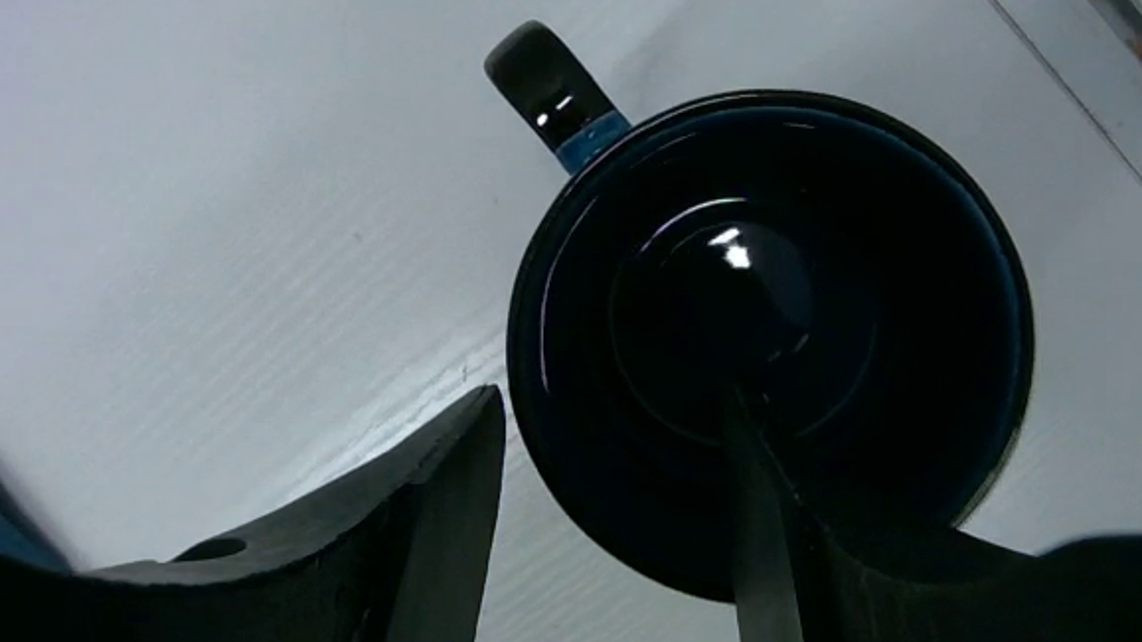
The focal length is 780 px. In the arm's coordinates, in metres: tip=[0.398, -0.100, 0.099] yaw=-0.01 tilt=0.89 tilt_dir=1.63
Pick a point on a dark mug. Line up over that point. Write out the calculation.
Dark mug: pixel (828, 275)
Spot straight below the gripper: (616, 394)
Gap right in the picture: about 0.044 m
Gap up in the picture: about 0.023 m
Picture right, in the arm's axes = (cos(yaw), sin(yaw)) = (cos(-0.01), sin(-0.01)) = (1.000, -0.010)
Picture up, in the arm's axes = (-sin(yaw), cos(yaw)) = (0.010, 1.000)
Move = gap right * picture right + gap up * picture up = 0.044 * (1.000, -0.010) + 0.023 * (0.010, 1.000) = (0.044, 0.023) m
Target = tip + move = (0.398, -0.100) + (0.044, 0.023) = (0.442, -0.077) m
Length of the move = sqrt(0.044^2 + 0.023^2) = 0.050 m
Lined up before moving (within 0.02 m)? 0.050 >= 0.02, so no
